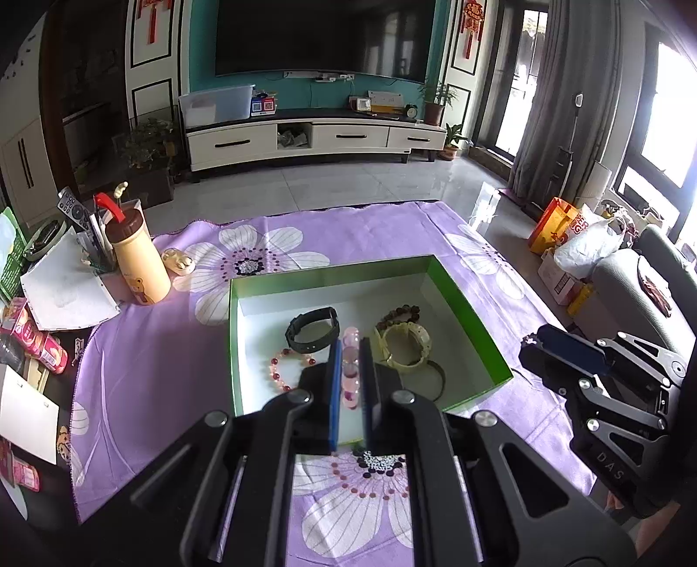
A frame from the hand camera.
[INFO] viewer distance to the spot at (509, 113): 216.7 centimeters.
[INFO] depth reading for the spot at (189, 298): 36.1 centimeters.
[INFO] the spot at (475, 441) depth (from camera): 6.1 centimeters.
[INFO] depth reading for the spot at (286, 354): 31.6 centimeters.
